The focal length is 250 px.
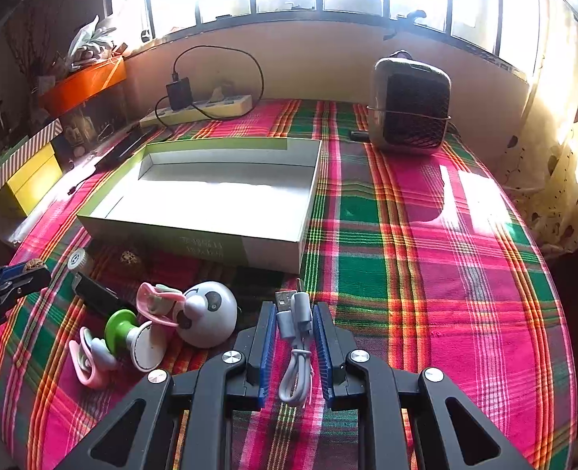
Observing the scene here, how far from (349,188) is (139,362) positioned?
9.31 inches

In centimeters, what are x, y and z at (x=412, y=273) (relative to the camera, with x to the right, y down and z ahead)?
(9.5, 2.9, 17.1)

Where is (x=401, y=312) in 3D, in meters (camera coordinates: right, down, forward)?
(0.077, 0.053, 0.150)

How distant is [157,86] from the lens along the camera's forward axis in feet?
1.64

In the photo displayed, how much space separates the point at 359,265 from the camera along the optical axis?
7.03 inches

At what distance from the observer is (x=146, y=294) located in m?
0.14

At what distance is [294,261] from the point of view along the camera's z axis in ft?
0.54

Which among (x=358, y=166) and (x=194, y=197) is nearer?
(x=194, y=197)

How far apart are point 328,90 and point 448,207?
39.3 centimetres

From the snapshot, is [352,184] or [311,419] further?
[352,184]

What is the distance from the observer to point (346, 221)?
0.21m

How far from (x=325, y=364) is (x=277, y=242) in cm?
9.4

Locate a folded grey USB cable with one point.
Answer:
(295, 339)

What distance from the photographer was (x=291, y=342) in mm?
107

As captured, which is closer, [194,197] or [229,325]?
[229,325]

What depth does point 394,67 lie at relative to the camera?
0.23 meters

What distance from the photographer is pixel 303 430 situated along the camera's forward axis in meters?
0.10

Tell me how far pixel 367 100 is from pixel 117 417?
60.0cm
